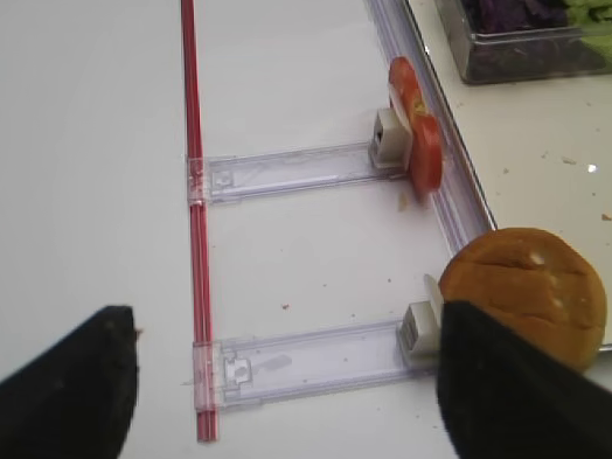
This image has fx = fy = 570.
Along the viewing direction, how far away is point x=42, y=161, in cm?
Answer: Approximately 41.6 cm
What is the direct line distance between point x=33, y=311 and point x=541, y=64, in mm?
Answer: Approximately 394 mm
